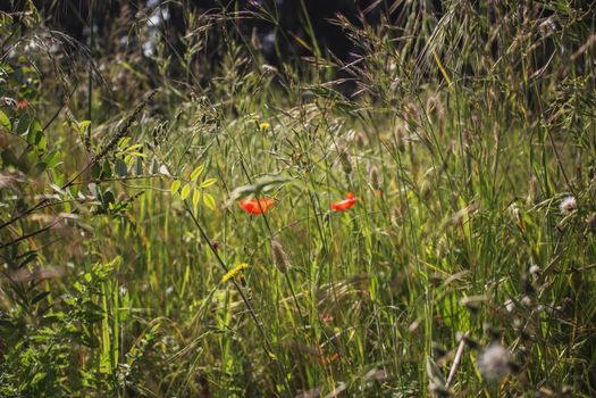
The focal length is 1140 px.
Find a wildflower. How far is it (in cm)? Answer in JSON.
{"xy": [494, 363], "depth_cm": 105.2}
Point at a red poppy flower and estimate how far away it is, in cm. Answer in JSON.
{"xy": [255, 206], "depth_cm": 152.7}
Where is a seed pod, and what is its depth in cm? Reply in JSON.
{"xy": [279, 256], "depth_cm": 137.6}
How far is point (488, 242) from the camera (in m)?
1.407
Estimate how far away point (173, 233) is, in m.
1.984
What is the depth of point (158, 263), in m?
1.867
